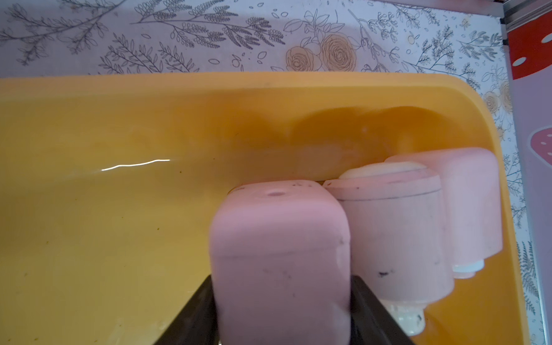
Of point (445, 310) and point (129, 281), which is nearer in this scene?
point (129, 281)

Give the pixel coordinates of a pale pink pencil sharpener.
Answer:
(279, 239)

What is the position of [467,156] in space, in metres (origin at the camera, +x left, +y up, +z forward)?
(-0.117, 0.009, 0.125)

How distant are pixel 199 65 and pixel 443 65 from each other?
0.266 meters

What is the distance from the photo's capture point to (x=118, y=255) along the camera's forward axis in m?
0.139

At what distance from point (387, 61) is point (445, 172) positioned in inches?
5.57

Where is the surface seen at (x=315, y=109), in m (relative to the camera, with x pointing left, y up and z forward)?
(-0.025, 0.037, 0.131)

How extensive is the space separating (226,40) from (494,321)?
0.294m

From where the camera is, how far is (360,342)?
0.077 meters

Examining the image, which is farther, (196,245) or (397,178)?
(196,245)

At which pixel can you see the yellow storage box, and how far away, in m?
(83, 213), 0.134 m

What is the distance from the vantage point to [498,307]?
157 mm

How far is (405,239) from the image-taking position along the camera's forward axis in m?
0.099

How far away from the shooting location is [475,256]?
122 millimetres

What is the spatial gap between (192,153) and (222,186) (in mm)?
31

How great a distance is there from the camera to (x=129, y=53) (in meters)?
0.147

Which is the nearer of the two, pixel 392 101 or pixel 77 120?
pixel 77 120

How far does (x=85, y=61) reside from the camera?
0.140 m

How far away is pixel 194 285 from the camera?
0.151 m
